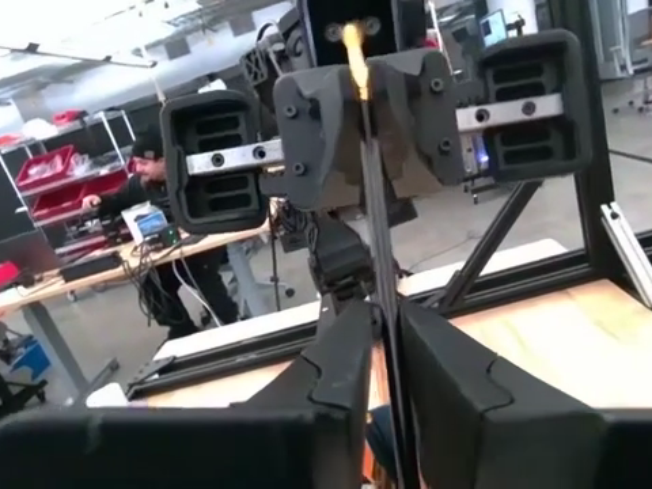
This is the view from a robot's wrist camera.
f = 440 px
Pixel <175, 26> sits 4511 millimeters from the camera.
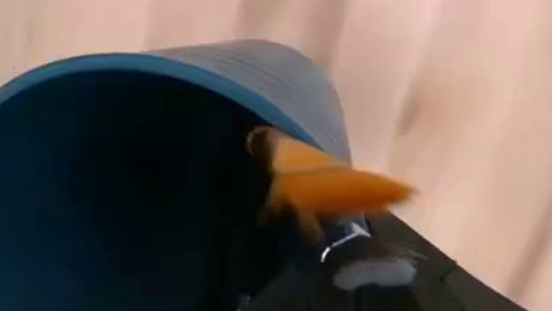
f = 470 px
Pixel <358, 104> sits 236 millimeters from the camera.
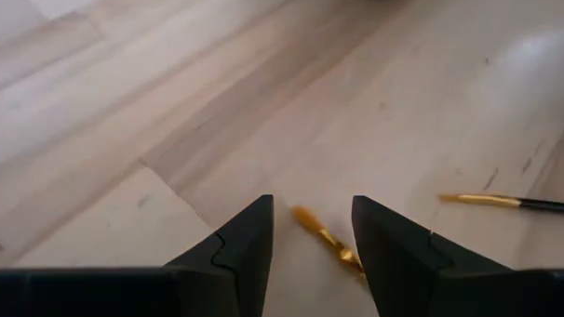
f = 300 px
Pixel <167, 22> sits 156 millimeters from the camera.
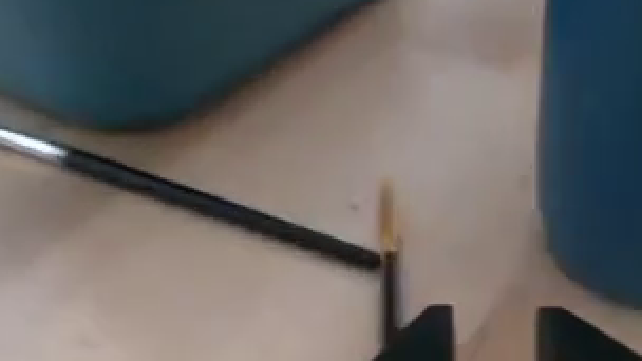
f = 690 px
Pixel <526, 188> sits 205 millimeters from the camera.
